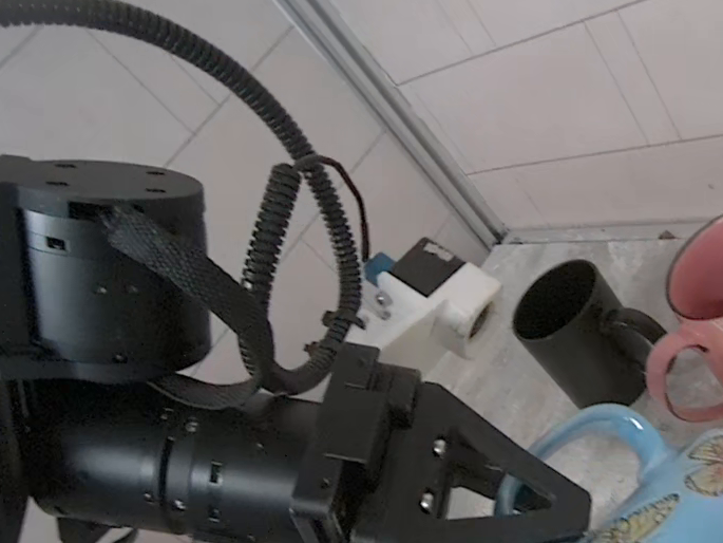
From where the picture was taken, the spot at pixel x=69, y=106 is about 777 mm away.
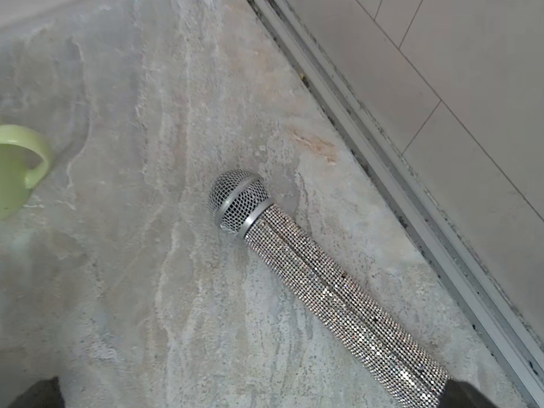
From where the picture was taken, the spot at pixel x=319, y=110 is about 379 mm away.
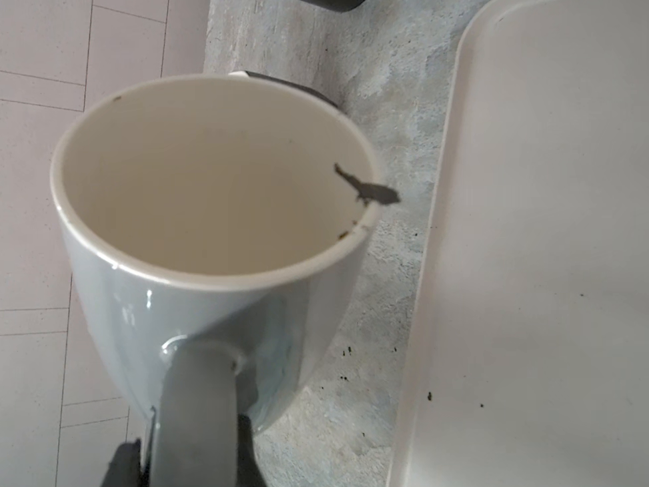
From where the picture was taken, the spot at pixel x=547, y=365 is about 337 mm away.
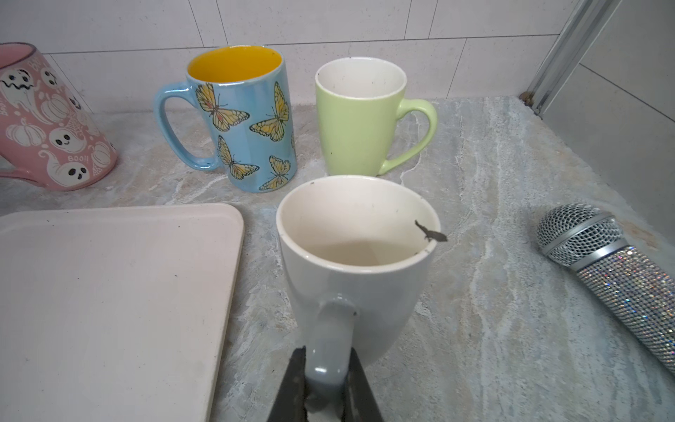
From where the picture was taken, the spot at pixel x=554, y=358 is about 174 mm away.
